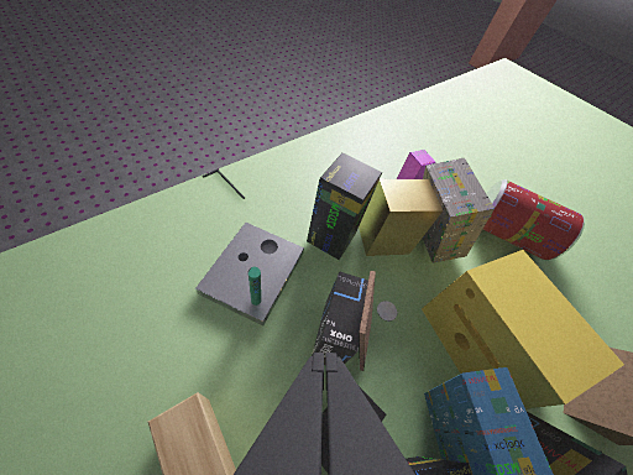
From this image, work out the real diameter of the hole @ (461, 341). About 0.8 inches
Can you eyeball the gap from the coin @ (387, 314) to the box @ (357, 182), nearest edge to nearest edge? About 2.8 inches
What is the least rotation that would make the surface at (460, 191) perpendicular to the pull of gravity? About 17 degrees
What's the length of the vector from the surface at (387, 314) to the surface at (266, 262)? About 6.1 inches
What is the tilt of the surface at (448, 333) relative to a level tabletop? About 90 degrees
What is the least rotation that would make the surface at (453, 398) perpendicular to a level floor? About 15 degrees
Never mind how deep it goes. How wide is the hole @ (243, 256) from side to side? About 0.5 inches
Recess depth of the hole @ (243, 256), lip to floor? About 0.4 inches
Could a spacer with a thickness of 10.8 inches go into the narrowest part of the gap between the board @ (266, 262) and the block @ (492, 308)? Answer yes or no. No
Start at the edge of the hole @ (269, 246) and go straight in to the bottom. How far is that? About 0.4 inches
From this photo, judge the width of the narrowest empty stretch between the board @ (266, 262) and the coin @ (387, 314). About 4.3 inches
